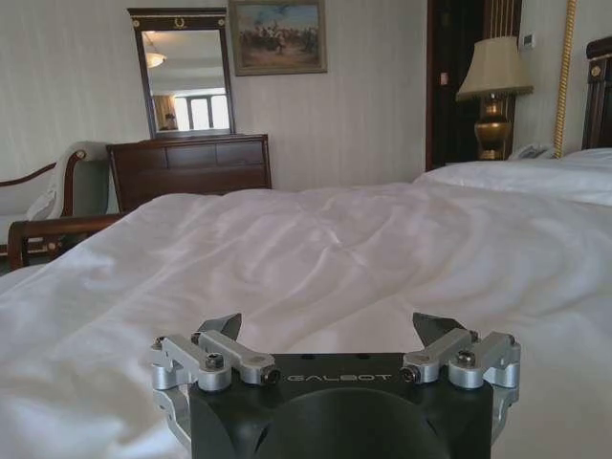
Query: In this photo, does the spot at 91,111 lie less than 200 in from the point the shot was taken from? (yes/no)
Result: yes
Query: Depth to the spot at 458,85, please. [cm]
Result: approximately 337.6 cm
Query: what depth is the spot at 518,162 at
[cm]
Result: approximately 126.0 cm
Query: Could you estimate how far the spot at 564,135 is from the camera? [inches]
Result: approximately 82.9 in
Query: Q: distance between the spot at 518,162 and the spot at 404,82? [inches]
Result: approximately 99.7 in
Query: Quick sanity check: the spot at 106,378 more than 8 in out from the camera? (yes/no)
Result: yes
